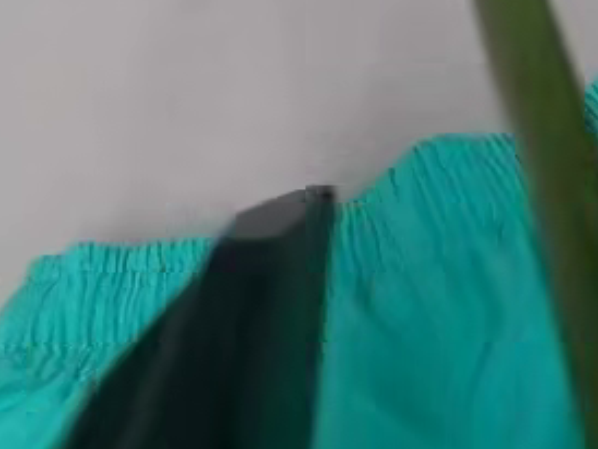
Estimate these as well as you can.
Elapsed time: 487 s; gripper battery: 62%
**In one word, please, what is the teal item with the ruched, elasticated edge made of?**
Fabric

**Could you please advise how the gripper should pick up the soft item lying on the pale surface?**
Pinch a fold gently, then lift slowly.

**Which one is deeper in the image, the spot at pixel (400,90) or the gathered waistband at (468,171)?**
spot at pixel (400,90)

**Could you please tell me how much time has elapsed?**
The elapsed time is 487 seconds.

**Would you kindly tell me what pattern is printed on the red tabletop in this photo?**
The surface isn't red; it is a plain, pale grey with no printed pattern visible.

